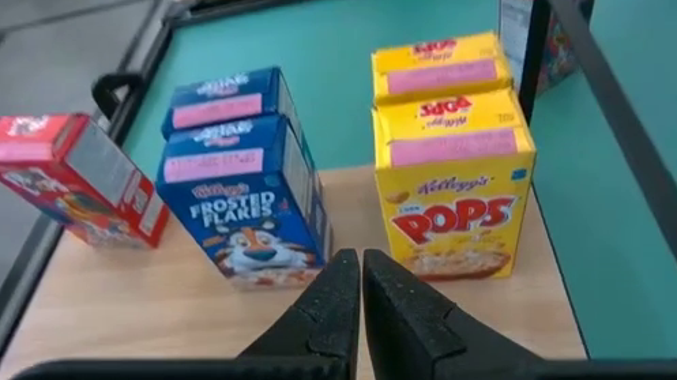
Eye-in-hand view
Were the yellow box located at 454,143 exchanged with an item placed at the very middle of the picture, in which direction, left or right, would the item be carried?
Right
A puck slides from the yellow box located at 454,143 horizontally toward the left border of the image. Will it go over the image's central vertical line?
Yes
